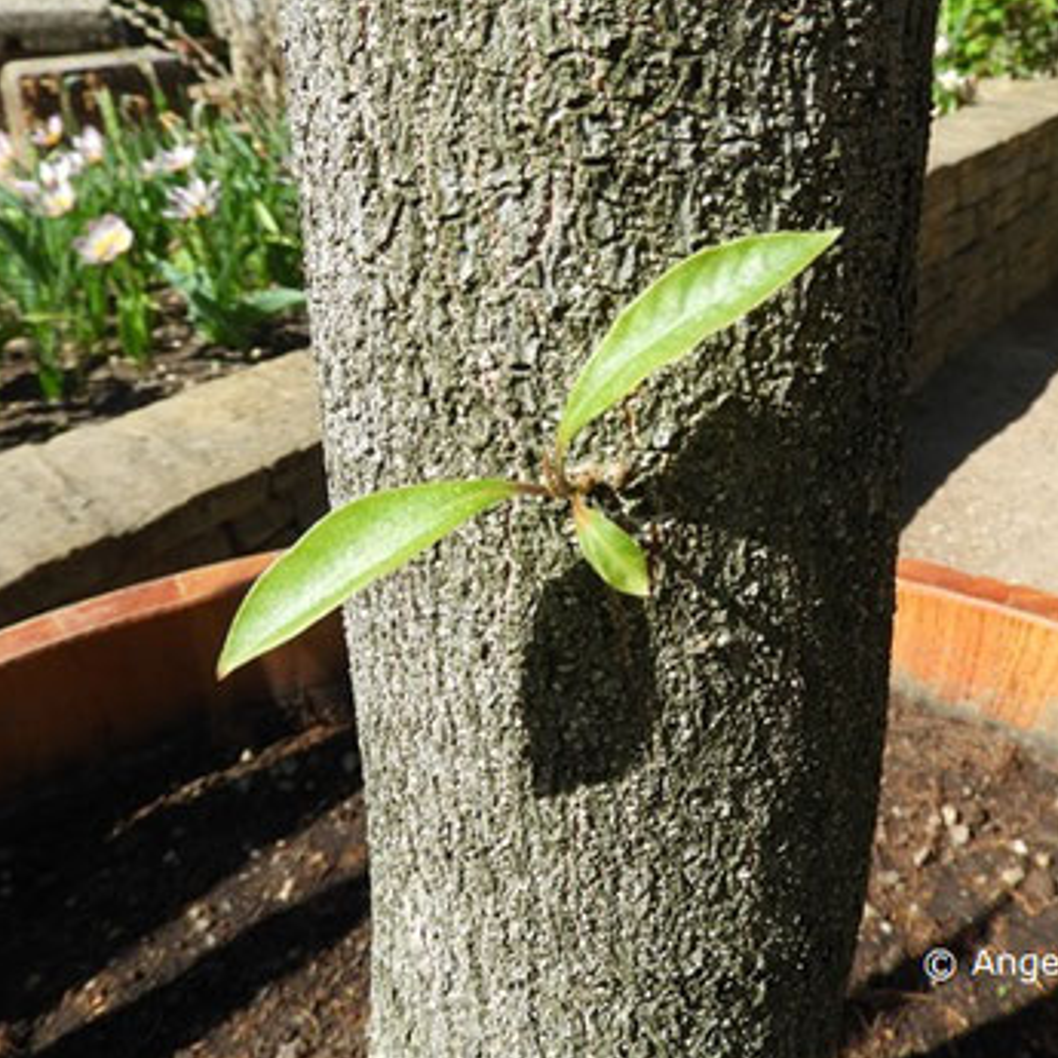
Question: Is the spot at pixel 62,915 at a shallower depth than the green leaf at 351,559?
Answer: No.

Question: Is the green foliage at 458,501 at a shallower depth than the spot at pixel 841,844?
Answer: Yes.

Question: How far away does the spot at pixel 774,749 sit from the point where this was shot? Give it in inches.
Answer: 20.5 inches.

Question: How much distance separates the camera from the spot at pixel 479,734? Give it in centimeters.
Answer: 52.3 centimeters.

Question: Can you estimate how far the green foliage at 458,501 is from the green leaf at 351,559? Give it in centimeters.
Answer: 3.5 centimeters.

